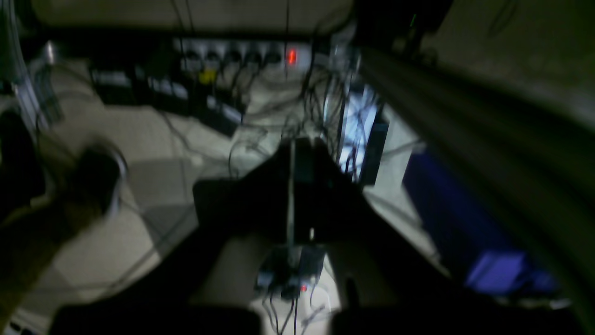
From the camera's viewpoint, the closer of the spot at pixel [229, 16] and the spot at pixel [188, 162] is the spot at pixel [229, 16].
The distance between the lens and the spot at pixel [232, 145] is 767 mm.
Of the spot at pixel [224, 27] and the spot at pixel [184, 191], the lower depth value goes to the spot at pixel [224, 27].
